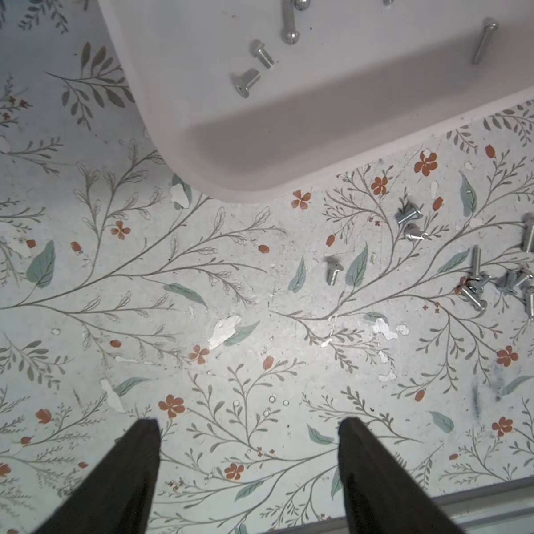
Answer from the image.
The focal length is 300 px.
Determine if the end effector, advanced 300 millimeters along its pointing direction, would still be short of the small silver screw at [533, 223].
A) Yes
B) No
B) No
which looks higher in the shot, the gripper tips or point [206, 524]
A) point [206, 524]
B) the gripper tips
B) the gripper tips
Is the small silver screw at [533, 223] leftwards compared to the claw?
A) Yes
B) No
B) No
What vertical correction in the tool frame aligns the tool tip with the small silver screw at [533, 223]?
14 millimeters up
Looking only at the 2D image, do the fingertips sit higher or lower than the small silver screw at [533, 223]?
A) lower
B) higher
A) lower
